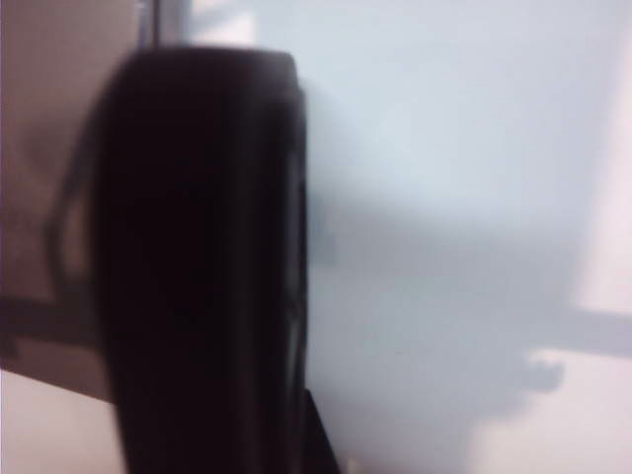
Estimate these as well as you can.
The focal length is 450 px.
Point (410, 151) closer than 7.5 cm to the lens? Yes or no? no
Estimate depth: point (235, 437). 8.5 cm
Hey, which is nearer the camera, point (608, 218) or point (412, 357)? point (608, 218)
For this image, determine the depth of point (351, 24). 9.4 cm
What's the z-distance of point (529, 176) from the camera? 9.8 cm
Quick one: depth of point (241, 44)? 10.0 cm
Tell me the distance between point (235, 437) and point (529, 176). 8.1 cm
